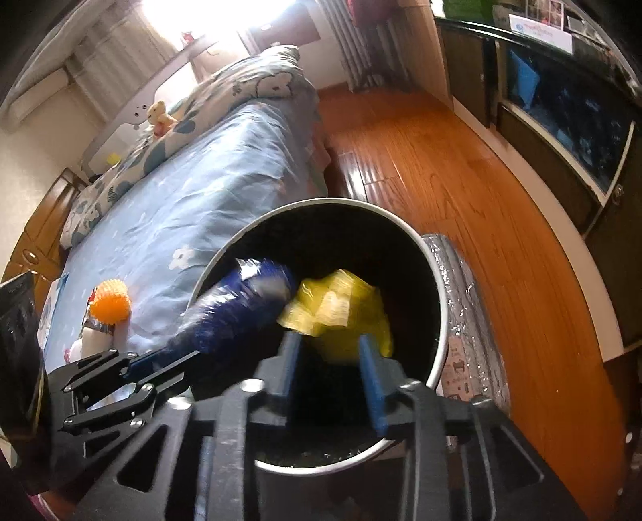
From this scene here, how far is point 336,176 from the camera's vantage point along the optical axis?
1101 millimetres

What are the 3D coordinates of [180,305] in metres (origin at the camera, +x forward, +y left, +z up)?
(0.263, 0.176, -0.035)

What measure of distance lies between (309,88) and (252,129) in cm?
61.4

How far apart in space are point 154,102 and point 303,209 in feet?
5.586

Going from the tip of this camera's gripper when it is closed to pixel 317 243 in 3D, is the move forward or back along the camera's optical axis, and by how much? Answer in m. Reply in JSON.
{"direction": "forward", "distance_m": 0.092}

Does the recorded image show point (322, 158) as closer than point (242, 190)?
No

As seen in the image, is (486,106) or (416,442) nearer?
(416,442)

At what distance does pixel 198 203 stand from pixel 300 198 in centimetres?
24.1

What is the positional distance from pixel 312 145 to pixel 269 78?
30.2 centimetres

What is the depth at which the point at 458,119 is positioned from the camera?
1038 millimetres

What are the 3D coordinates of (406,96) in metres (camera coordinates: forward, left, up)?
(1.333, -0.552, 1.249)

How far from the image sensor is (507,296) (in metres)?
0.587

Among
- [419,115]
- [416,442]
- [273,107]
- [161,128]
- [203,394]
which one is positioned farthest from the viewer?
[419,115]

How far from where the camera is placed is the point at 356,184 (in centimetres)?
103.3

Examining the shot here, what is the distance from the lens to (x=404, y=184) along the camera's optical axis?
937 mm

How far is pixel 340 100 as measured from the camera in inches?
61.70

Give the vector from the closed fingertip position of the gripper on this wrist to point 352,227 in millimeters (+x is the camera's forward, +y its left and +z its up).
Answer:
(68, -19, 76)

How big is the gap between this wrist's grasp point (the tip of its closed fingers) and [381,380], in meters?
0.051

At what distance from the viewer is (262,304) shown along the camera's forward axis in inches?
6.86

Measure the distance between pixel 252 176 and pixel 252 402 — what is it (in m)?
0.427

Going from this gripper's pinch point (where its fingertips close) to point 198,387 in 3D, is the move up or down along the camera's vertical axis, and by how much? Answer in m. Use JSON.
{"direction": "down", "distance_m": 0.047}

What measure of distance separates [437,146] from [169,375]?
1265mm

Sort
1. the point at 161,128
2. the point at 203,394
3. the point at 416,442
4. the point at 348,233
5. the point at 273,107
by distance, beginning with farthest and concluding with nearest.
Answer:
the point at 161,128 > the point at 273,107 > the point at 348,233 > the point at 203,394 > the point at 416,442

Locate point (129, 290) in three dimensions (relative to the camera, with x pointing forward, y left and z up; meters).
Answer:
(0.322, 0.330, -0.022)

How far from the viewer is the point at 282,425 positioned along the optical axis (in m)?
0.064

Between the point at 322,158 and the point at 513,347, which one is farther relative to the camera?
the point at 322,158

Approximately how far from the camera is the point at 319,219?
20.8cm
